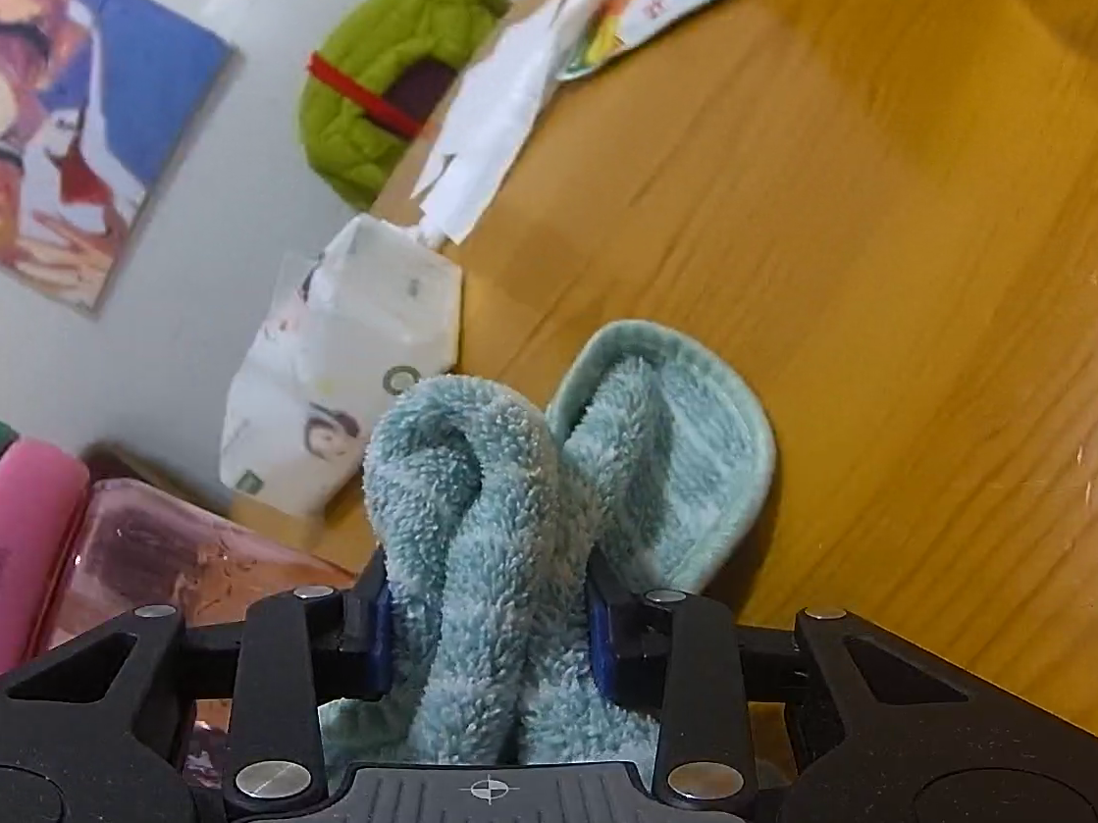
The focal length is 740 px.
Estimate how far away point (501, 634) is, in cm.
10.5
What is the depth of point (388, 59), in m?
1.28
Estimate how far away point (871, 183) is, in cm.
16.2
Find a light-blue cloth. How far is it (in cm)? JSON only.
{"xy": [648, 458], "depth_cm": 14.1}
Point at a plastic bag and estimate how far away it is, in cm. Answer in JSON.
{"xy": [364, 321], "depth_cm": 32.6}
